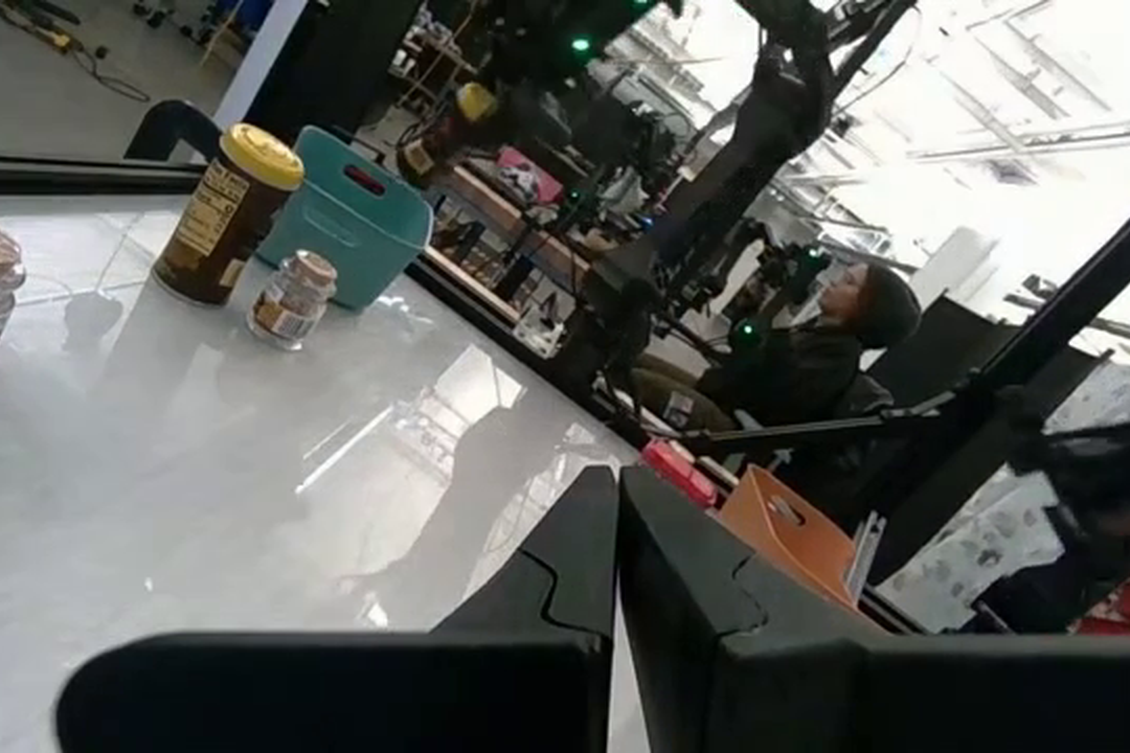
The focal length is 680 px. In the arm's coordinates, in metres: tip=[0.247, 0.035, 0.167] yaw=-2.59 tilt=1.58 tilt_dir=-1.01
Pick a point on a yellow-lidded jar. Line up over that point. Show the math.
Yellow-lidded jar: pixel (254, 174)
Spot straight below the gripper: below the picture
Error right in the picture ≈ -0.180 m
Error up in the picture ≈ 0.324 m
Picture right, in the arm's axes = (cos(yaw), sin(yaw)) = (cos(-2.59), sin(-2.59)) = (-0.852, -0.524)
Picture up, in the arm's axes = (-sin(yaw), cos(yaw)) = (0.524, -0.852)
Move = error right × picture right + error up × picture up = -0.180 × (-0.852, -0.524) + 0.324 × (0.524, -0.852) = (0.323, -0.182) m
Target = tip + move = (0.247, 0.035) + (0.323, -0.182) = (0.570, -0.147) m
Distance to move = √(0.323² + (-0.182)²) = 0.371 m
Lined up before moving (within 0.02 m)? 0.371 ≥ 0.02, so no
